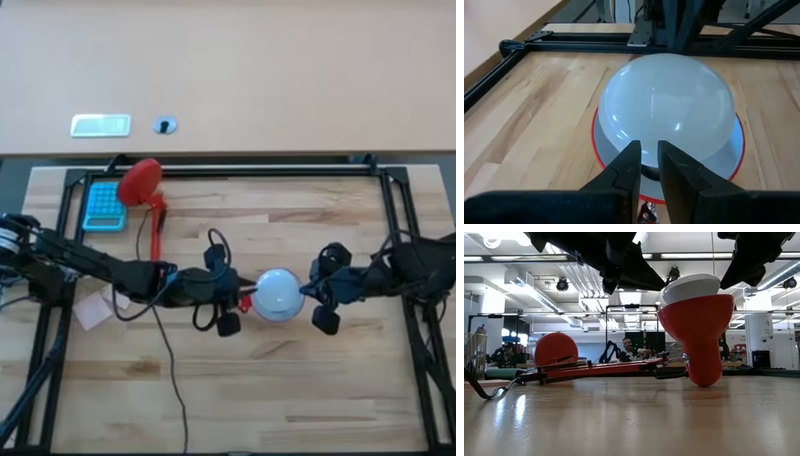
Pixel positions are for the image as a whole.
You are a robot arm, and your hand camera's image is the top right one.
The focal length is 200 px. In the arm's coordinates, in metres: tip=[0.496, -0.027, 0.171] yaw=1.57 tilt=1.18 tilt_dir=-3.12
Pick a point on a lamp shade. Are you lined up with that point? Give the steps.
Lamp shade: pixel (667, 106)
Going straight down, the gripper lands at: (649, 163)
Offset right in the image ≈ 0.014 m
Offset up in the image ≈ 0.037 m
Image right, in the arm's axes = (cos(yaw), sin(yaw)) = (cos(1.57), sin(1.57)) = (0.001, 1.000)
Image up, in the arm's axes = (-sin(yaw), cos(yaw)) = (-1.000, 0.001)
Move = offset right × image right + offset up × image up = 0.014 × (0.001, 1.000) + 0.037 × (-1.000, 0.001) = (-0.037, 0.014) m
New position = tip + move = (0.496, -0.027) + (-0.037, 0.014) = (0.459, -0.013) m
Length of the move = √((-0.037)² + 0.014²) = 0.040 m
Lined up (within 0.02 m)? 0.040 ≥ 0.02, so no
